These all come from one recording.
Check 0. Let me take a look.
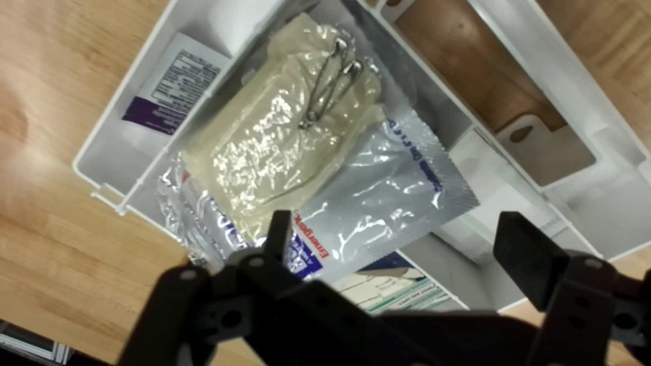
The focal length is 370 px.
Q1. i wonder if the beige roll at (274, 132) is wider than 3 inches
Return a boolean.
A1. False

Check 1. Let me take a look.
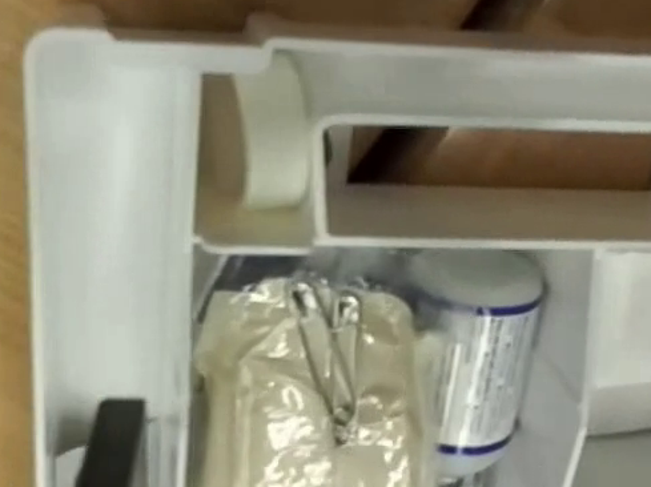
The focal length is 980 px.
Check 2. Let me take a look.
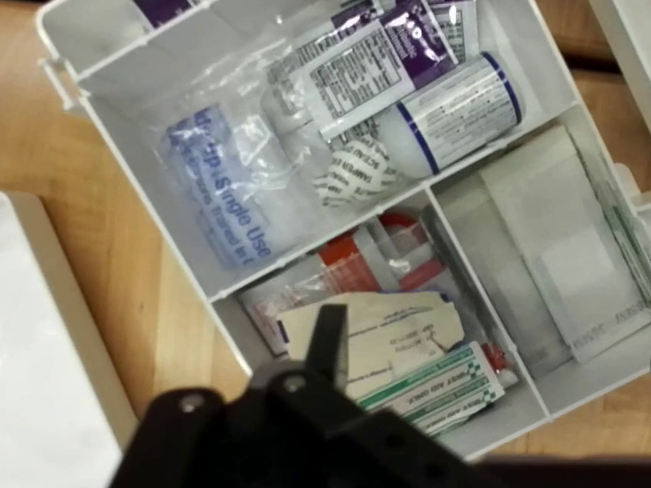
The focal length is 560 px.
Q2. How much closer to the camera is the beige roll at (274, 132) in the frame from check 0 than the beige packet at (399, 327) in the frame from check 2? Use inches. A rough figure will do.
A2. 2 inches.

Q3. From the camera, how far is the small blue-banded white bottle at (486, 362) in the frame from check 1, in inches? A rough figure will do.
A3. 9 inches.

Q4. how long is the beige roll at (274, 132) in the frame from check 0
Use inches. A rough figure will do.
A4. 4 inches.

